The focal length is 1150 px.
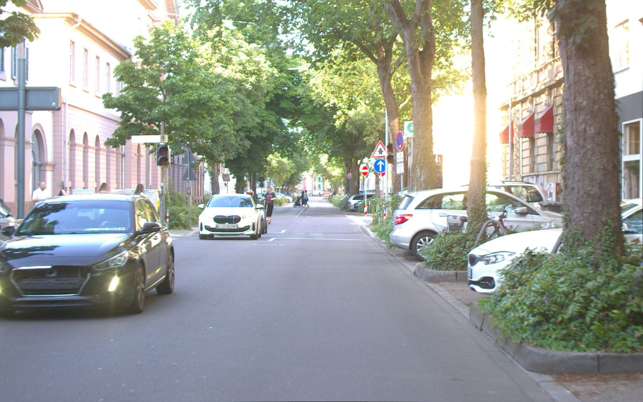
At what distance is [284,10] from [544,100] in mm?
11986

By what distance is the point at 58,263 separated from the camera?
43.6 feet

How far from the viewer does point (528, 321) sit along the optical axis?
10.1 meters

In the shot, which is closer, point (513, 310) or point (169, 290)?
point (513, 310)

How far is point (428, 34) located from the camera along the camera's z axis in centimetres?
2739

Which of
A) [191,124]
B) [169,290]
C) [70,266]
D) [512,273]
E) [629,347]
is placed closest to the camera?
[629,347]

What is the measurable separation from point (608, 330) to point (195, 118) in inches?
1801

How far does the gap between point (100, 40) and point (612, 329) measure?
51640mm

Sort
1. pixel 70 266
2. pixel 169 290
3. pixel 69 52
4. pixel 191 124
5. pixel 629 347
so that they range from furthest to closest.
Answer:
pixel 69 52 → pixel 191 124 → pixel 169 290 → pixel 70 266 → pixel 629 347

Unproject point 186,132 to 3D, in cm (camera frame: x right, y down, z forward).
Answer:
(-553, -266, 4751)

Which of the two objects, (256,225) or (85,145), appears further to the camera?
(85,145)

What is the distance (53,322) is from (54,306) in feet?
0.88

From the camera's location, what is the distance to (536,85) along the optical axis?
46470 millimetres

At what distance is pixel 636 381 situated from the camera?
8812mm

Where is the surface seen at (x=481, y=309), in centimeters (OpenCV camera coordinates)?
(204, 141, 1447)

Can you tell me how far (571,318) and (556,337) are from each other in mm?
330

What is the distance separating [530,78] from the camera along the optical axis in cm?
4723

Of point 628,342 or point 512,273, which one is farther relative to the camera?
point 512,273

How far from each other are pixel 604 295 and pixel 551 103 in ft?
113

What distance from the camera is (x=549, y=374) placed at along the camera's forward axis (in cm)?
917

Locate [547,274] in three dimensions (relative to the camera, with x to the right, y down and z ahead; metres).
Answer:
(2.15, 0.73, 10.86)

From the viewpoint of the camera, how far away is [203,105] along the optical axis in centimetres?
4488

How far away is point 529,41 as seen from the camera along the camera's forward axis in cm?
4728
